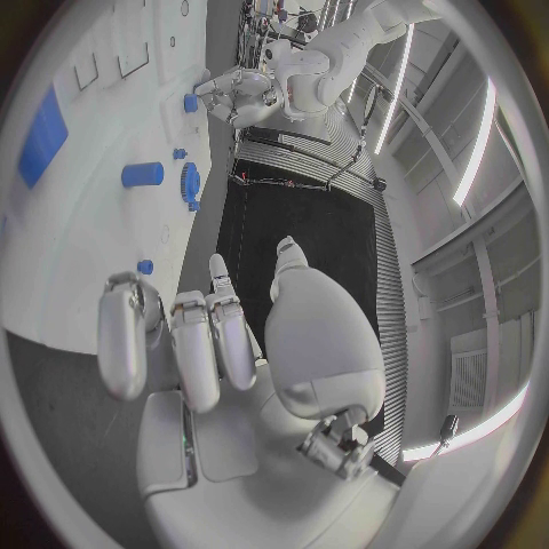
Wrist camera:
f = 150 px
Question: How big is the depth gap between the point at [371, 247] and the gear at [191, 184] in m?
Answer: 0.960 m

Question: Quick check: how far is the point at [371, 247] from the gear at [191, 184] in m?
Answer: 1.425 m

Question: Distance of the point at [254, 192] from the lens in m?
Answer: 1.015 m

Question: Estimate the real-world distance between the point at [371, 224] and the point at [316, 204]. In m, please.
Answer: 0.624 m

Question: the depth at the point at [337, 116] in m?
Answer: 2.181 m

